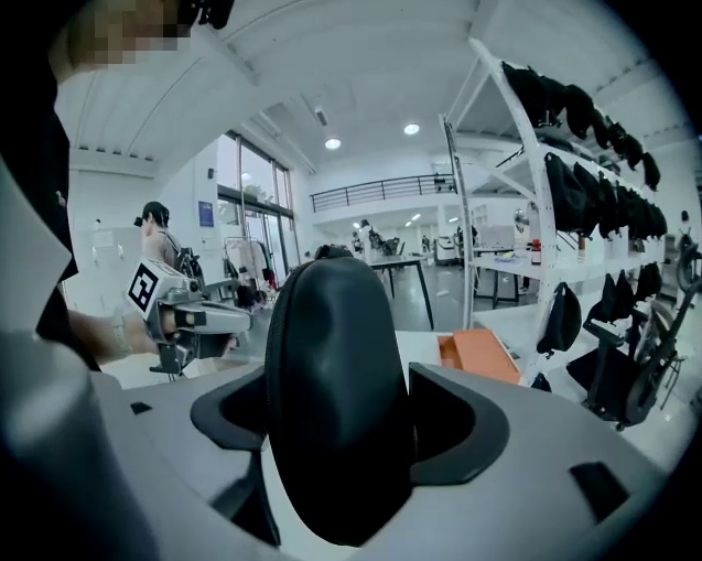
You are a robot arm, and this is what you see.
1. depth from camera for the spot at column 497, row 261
0.68 metres
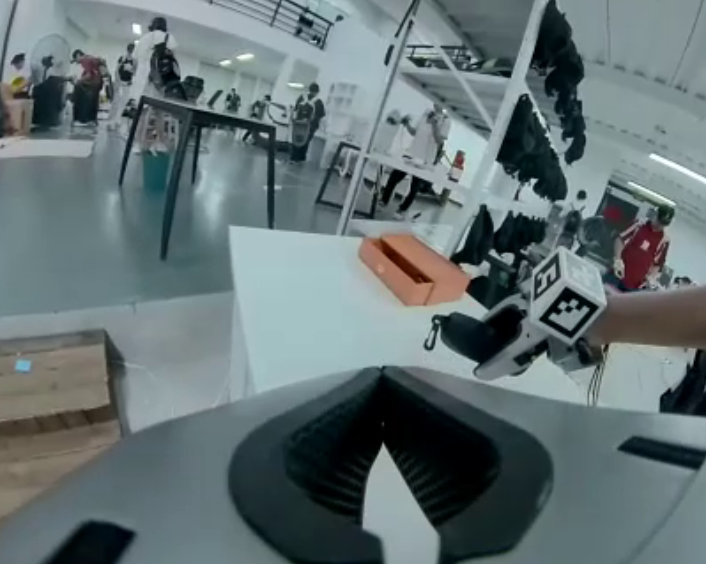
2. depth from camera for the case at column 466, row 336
0.34 metres
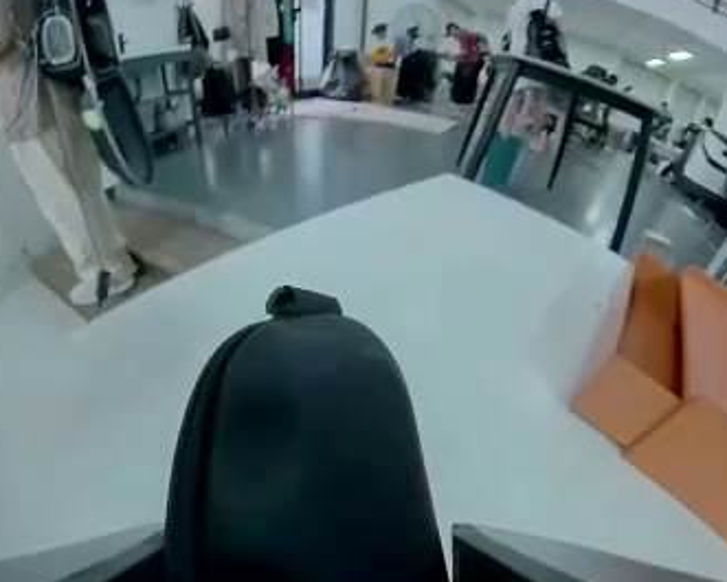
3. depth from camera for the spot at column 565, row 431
0.22 metres
